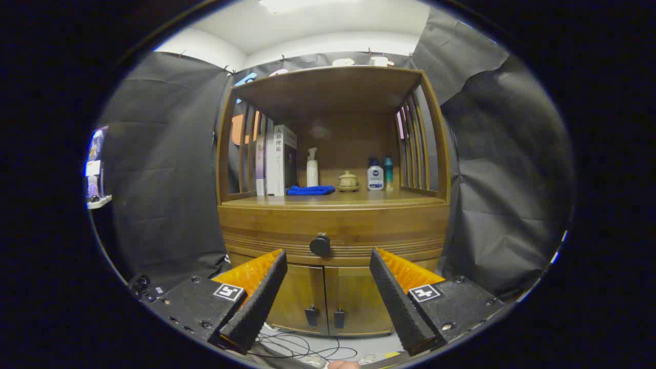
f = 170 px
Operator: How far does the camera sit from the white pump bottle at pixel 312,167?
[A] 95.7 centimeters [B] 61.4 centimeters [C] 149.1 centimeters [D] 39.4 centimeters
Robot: B
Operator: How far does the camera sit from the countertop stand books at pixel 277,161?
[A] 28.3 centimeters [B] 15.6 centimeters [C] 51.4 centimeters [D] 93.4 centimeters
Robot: C
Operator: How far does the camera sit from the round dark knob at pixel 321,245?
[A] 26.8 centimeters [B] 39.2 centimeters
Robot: A
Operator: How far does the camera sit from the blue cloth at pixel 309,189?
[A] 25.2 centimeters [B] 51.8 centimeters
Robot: B
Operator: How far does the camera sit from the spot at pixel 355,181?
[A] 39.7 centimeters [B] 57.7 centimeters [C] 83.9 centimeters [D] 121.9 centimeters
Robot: B
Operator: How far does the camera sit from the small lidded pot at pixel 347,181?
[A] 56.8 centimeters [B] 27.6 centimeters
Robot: A
